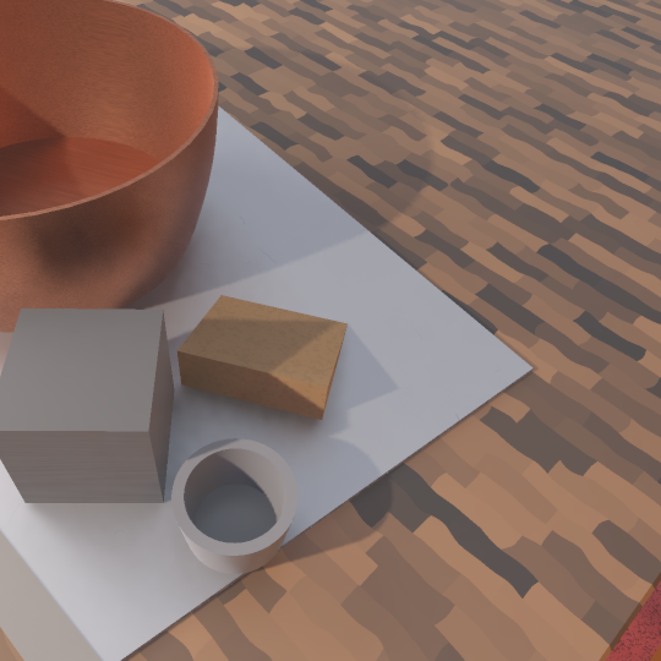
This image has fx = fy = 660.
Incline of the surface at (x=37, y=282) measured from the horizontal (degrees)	79
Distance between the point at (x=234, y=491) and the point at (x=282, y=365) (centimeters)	5.8
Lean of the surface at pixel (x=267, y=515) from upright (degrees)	89
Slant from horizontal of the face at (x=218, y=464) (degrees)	83
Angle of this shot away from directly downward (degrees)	40
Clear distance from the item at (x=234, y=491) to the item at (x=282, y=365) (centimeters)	3.5
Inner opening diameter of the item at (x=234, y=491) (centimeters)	3.8
